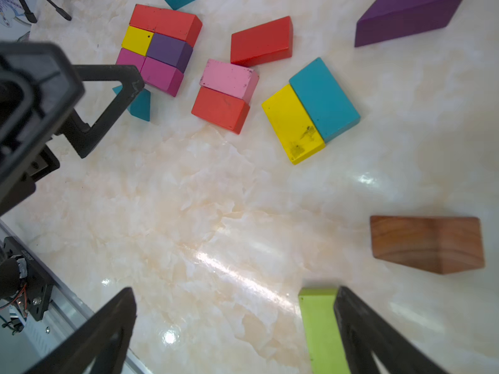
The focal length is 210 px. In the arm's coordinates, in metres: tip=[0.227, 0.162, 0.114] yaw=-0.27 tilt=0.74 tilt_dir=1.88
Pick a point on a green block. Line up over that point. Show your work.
Green block: pixel (321, 331)
Going straight down, the gripper lands at: (288, 258)
Error right in the image ≈ 0.027 m
Error up in the image ≈ -0.045 m
Image right, in the arm's axes = (cos(yaw), sin(yaw)) = (cos(-0.27), sin(-0.27)) = (0.964, -0.267)
Image up, in the arm's axes = (-sin(yaw), cos(yaw)) = (0.267, 0.964)
Move = error right × image right + error up × image up = 0.027 × (0.964, -0.267) + (-0.045) × (0.267, 0.964) = (0.014, -0.051) m
Target = tip + move = (0.227, 0.162) + (0.014, -0.051) = (0.241, 0.111) m
Length of the move = √(0.014² + (-0.051)²) = 0.053 m
Lined up before moving (within 0.02 m)? 0.053 ≥ 0.02, so no
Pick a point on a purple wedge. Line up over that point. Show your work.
Purple wedge: pixel (404, 19)
Going straight down, the gripper lands at: (288, 258)
Error right in the image ≈ 0.091 m
Error up in the image ≈ 0.164 m
Image right, in the arm's axes = (cos(yaw), sin(yaw)) = (cos(-0.27), sin(-0.27)) = (0.964, -0.267)
Image up, in the arm's axes = (-sin(yaw), cos(yaw)) = (0.267, 0.964)
Move = error right × image right + error up × image up = 0.091 × (0.964, -0.267) + 0.164 × (0.267, 0.964) = (0.132, 0.134) m
Target = tip + move = (0.227, 0.162) + (0.132, 0.134) = (0.359, 0.296) m
Length of the move = √(0.132² + 0.134²) = 0.188 m
Lined up before moving (within 0.02 m)? 0.188 ≥ 0.02, so no
